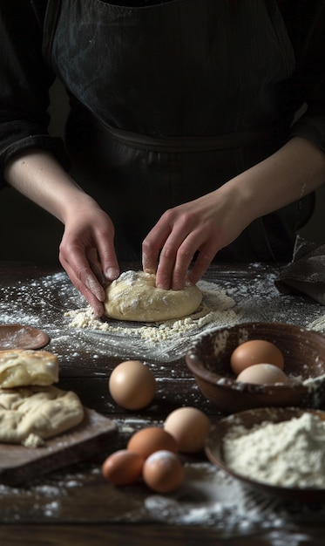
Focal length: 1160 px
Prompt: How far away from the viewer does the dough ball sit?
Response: It's about 1.56 m away.

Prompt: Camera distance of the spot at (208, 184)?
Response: It's about 1.84 m away.

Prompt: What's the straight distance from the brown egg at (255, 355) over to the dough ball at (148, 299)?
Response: roughly 0.30 m

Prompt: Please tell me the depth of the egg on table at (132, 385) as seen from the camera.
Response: 1.27 m from the camera.

